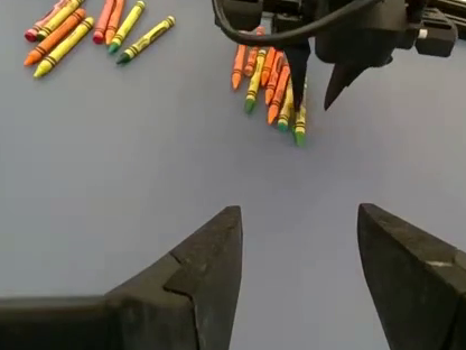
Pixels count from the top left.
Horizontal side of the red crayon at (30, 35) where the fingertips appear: right
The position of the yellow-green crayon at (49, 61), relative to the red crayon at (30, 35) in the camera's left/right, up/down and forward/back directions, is 0.026 m to the right, 0.027 m down and 0.014 m back.
